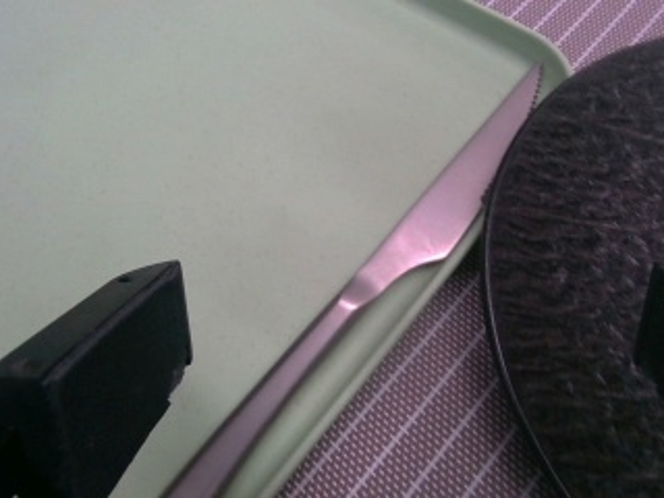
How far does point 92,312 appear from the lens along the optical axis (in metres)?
0.073

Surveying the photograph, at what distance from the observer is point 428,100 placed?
0.604 feet

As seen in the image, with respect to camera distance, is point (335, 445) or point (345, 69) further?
point (345, 69)

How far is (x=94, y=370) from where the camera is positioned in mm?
65

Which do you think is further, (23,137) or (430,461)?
(23,137)

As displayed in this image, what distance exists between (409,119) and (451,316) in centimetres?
8.2

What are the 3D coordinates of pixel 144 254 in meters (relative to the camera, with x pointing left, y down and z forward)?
(0.068, 0.002, 0.170)

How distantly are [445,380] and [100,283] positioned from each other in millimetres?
124

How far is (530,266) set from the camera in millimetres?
136

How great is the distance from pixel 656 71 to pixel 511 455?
0.147m

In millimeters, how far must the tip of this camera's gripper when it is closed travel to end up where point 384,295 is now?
42

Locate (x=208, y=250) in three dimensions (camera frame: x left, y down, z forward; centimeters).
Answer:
(4.4, 0.0, 16.7)

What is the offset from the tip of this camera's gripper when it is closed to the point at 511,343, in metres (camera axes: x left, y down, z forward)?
(-0.033, 0.020, 0.013)

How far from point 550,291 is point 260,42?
0.530ft

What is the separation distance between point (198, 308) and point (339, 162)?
0.245 feet

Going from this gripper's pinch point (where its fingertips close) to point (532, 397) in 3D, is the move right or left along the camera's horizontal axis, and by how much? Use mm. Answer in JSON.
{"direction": "right", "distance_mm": 37}

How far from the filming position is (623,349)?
0.128 meters

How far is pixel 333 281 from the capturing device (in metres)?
0.158

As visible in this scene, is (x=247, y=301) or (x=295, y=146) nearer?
(x=247, y=301)

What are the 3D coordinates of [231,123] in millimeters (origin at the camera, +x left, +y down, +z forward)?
(41, -52, 189)

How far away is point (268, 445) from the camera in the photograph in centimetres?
13.8

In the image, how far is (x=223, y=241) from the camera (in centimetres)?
16.8

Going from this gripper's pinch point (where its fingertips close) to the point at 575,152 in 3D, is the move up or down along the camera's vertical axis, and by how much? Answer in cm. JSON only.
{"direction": "up", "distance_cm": 4.0}

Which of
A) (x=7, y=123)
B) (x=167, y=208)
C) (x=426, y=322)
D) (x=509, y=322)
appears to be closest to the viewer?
(x=509, y=322)

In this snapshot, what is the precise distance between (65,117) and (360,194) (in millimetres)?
130

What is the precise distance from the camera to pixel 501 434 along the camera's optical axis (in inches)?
5.28

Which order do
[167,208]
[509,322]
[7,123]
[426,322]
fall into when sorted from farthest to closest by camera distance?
1. [7,123]
2. [167,208]
3. [426,322]
4. [509,322]
